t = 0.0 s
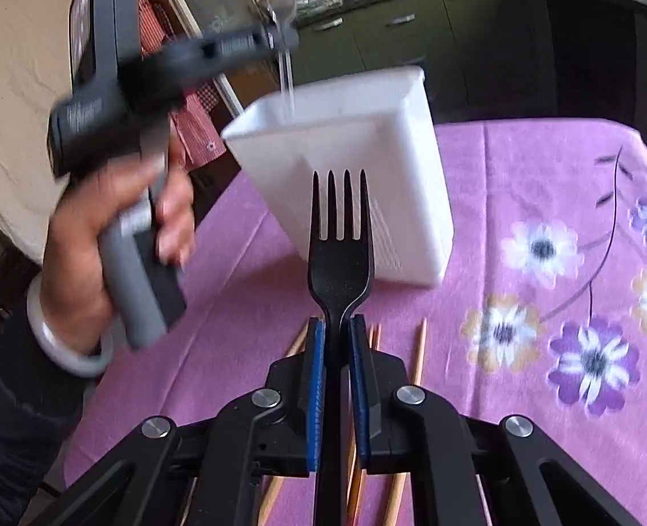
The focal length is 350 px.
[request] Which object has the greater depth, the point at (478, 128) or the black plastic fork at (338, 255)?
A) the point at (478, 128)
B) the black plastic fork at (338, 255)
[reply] A
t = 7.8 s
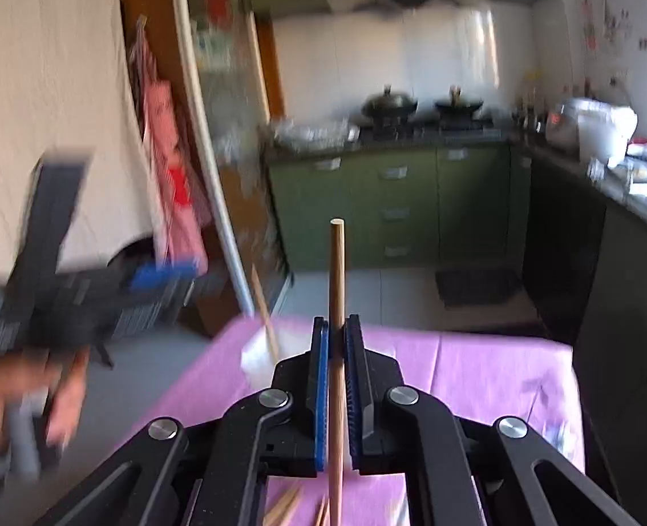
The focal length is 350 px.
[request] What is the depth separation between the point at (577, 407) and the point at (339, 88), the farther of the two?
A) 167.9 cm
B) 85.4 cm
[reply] A
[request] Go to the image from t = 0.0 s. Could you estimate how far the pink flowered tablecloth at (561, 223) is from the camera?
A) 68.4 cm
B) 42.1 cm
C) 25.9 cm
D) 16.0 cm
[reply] C
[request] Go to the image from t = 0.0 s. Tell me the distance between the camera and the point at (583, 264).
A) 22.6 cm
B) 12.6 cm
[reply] A
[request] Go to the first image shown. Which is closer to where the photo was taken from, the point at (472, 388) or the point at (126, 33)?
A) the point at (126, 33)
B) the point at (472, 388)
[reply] A
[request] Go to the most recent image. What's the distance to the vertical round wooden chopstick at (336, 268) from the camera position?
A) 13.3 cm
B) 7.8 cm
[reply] A
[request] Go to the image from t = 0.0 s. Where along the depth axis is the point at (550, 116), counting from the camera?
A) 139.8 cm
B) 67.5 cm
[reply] A
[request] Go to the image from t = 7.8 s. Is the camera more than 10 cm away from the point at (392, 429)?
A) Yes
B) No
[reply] B
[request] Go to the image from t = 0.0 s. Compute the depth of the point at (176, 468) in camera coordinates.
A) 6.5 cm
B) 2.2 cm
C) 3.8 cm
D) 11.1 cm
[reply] A
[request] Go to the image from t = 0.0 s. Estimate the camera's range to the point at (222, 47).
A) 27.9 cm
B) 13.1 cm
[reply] B
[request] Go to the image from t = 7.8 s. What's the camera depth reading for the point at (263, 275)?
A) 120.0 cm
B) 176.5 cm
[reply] B
